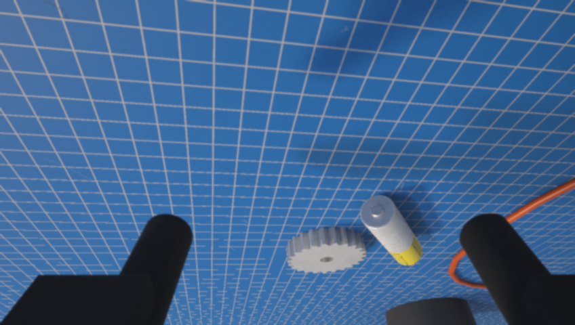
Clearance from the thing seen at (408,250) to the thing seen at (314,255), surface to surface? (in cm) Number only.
1.2
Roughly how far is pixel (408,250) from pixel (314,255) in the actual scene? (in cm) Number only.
5.5
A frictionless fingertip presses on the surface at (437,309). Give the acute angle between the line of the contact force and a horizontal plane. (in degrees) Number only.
4
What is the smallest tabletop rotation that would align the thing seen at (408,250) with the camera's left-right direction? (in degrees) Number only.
61
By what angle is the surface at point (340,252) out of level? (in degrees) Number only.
0
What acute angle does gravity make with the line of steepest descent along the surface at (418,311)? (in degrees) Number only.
4
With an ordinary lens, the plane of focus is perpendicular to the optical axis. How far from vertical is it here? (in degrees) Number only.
36
